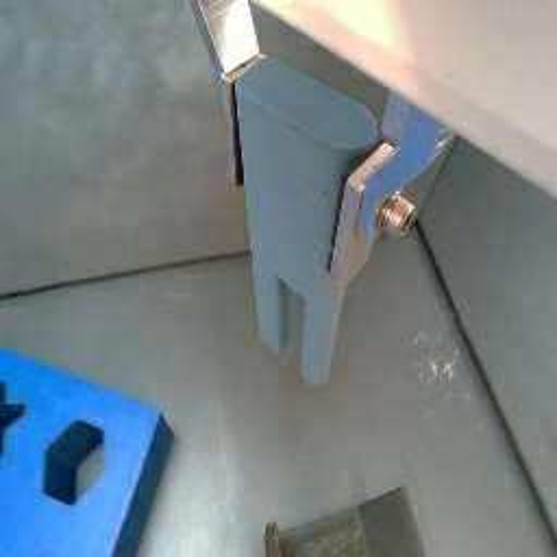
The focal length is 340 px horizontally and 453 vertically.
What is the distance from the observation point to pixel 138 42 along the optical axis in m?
0.320

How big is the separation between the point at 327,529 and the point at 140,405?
161 mm

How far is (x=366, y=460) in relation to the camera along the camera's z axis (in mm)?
293

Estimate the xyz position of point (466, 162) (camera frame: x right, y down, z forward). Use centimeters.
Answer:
(21.4, -9.8, 37.1)

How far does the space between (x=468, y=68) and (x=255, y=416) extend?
0.277 metres

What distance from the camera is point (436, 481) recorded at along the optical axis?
0.286m

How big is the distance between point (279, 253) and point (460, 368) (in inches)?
10.19

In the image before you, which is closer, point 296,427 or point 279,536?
point 279,536

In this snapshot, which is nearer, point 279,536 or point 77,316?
point 279,536

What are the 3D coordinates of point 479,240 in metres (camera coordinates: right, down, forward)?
(0.212, -0.031, 0.345)

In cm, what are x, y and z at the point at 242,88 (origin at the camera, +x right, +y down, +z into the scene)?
(-1.1, -5.2, 12.2)

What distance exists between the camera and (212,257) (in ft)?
1.234

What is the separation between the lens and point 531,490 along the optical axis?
0.939ft

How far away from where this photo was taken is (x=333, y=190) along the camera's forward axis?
0.116 metres

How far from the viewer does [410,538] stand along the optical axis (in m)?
0.237

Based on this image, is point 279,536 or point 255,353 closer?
point 279,536

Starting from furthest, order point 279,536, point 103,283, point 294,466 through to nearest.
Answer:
point 103,283 > point 294,466 > point 279,536

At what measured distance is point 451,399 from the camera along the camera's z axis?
31.8 cm

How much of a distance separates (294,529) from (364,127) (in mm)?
239

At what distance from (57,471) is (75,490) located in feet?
0.091

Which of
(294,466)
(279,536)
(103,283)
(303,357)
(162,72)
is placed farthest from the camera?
(103,283)

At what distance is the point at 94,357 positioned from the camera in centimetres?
32.3

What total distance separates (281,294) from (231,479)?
0.151 metres
